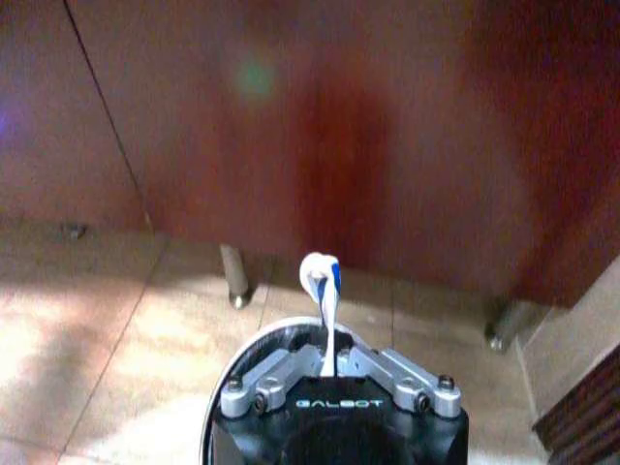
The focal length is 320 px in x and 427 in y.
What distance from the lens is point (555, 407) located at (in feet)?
1.791

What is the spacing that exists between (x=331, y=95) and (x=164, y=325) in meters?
0.551

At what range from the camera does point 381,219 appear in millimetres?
488

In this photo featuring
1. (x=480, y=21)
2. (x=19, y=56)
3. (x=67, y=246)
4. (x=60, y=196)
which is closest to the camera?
(x=480, y=21)

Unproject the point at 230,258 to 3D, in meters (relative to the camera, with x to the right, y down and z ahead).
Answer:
(-0.172, 0.030, 0.656)

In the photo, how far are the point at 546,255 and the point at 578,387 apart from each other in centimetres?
17.6

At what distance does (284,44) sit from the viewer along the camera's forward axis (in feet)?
1.205

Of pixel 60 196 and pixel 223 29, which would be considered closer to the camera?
pixel 223 29

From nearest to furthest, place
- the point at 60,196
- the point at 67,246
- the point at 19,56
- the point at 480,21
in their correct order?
the point at 480,21 → the point at 19,56 → the point at 60,196 → the point at 67,246

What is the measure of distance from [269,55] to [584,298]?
0.574 metres

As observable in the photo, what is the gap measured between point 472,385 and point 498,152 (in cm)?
41.0

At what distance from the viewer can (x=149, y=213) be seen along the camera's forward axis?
0.564 metres

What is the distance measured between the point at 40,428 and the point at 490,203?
832 mm

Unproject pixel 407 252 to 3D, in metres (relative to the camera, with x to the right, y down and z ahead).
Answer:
(0.155, 0.017, 0.517)

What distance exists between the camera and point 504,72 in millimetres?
347

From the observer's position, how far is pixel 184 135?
1.505 feet

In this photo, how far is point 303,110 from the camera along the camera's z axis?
1.344 feet

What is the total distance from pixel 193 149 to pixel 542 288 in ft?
1.912

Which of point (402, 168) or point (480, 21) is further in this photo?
point (402, 168)

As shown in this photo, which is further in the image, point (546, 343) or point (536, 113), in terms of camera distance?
point (546, 343)

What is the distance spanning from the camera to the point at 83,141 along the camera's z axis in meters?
0.495

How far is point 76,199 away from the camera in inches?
22.54

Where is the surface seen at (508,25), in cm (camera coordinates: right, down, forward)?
(20.2, -16.5, 32.3)
